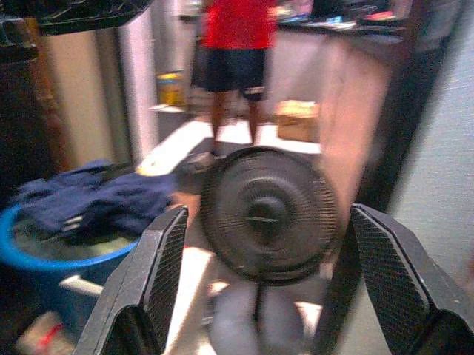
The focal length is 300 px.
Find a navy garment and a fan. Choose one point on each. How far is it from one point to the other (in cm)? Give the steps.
Navy garment: pixel (126, 203), depth ~ 61.6 cm
Fan: pixel (270, 221), depth ~ 70.6 cm
Gap across the image ~ 31.1 cm
Depth gap = 70.6 - 61.6 = 9.0 cm
Distance = sqrt(gap across the image**2 + depth gap**2) = sqrt(31.1**2 + 9.0**2) = 32.4 cm
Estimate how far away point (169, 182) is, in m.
0.696
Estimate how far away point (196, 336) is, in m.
0.829
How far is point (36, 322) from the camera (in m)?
0.731
